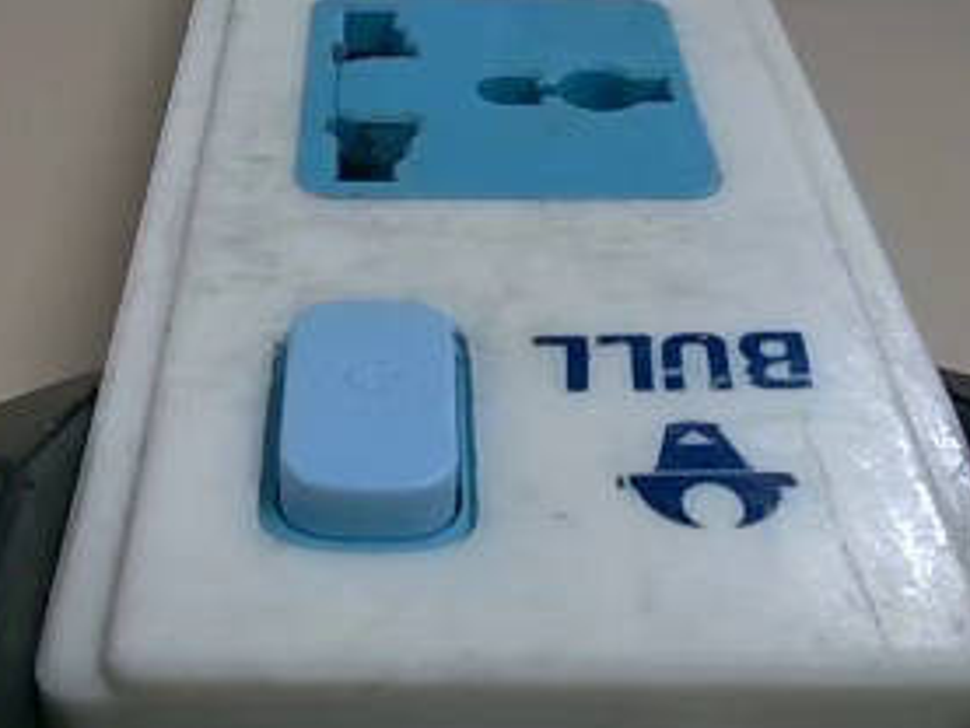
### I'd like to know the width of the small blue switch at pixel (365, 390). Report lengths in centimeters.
Looks like 1.1 cm.

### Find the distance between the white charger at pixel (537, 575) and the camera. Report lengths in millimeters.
76 mm.

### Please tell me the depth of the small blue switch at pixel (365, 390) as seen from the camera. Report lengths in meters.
Roughly 0.082 m from the viewpoint.

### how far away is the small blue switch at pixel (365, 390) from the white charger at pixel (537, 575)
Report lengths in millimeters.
15 mm or so.

